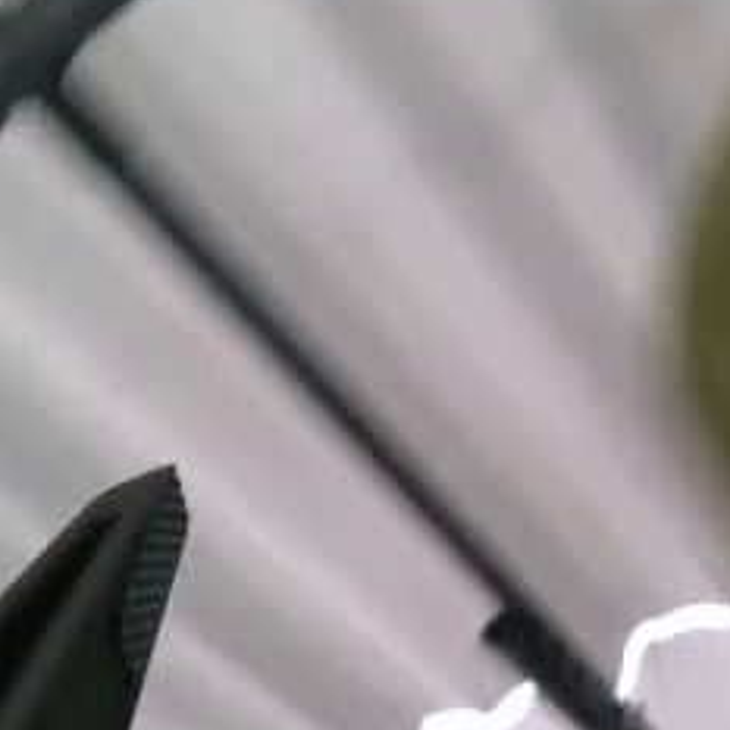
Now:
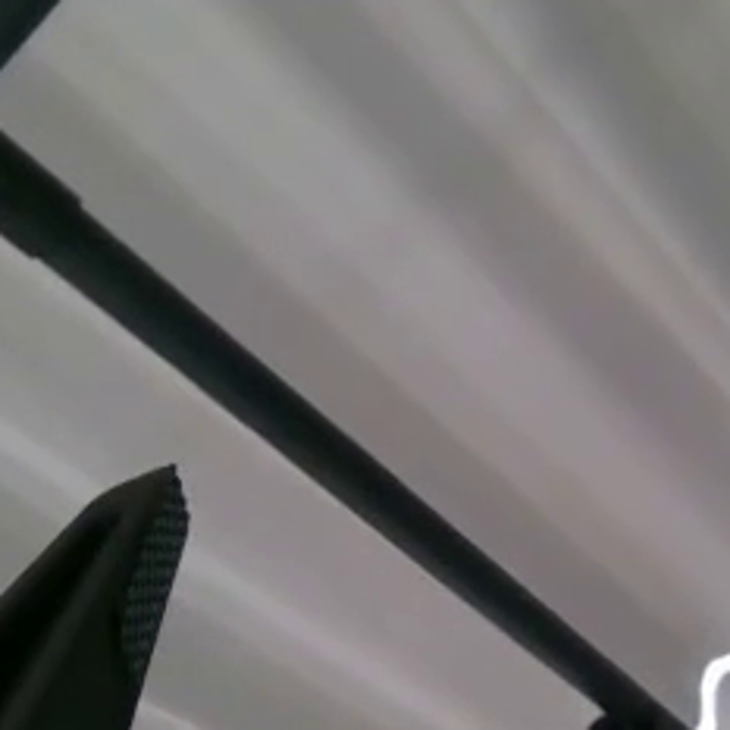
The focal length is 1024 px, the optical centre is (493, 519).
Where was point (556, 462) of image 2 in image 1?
[518, 418]
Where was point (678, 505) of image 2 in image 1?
[625, 474]
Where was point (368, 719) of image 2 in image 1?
[316, 632]
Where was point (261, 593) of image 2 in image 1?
[233, 501]
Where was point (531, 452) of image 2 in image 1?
[496, 406]
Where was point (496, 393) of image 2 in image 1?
[472, 347]
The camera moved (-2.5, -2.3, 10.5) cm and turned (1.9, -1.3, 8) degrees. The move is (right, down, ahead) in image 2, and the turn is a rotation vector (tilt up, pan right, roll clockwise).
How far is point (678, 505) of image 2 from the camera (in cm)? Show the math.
In image 1: (625, 474)
Lens distortion: small
Without the rotation = (625, 474) rotated by (-1.9, 1.3, -8) degrees = (643, 488)
Shift in x = 643 − 678 = -35 px
Pixels from centre = 643 − 493 = 150 px
Depth = (focal length × move right − pixels from centre × move ahead) ÷ shift = (1024 × (-2.5) − 150 × 10.5) ÷ (-35) = (-2560 − 1575) ÷ (-35) = -4135 ÷ (-35) = 118.1 cm
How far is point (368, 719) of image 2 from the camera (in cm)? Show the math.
In image 1: (316, 632)
Lens distortion: small
Without the rotation = (316, 632) rotated by (-1.9, 1.3, -8) degrees = (359, 688)
Shift in y = 688 − 719 = -31 px
Pixels from centre = 688 − 519 = 169 px
Depth = (focal length × move down − pixels from centre × move ahead) ÷ shift = (1024 × (-2.3) − 169 × 10.5) ÷ (-31) = (-2355.2 − 1774.5) ÷ (-31) = -4129.7 ÷ (-31) = 133.2 cm
